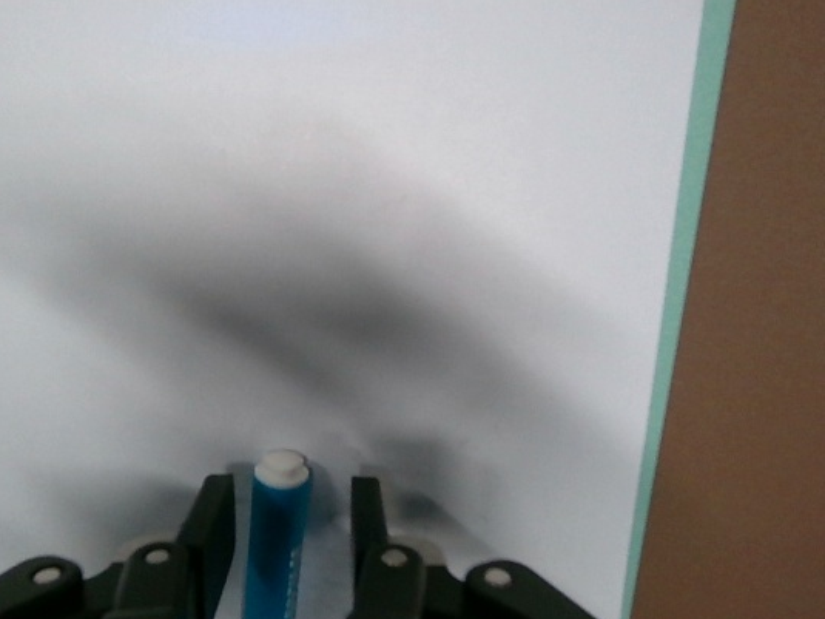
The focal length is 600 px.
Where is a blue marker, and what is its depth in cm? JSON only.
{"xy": [281, 483], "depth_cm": 16.2}
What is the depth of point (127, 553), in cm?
17.4
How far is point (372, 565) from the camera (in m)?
0.115
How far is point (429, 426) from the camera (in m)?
0.173
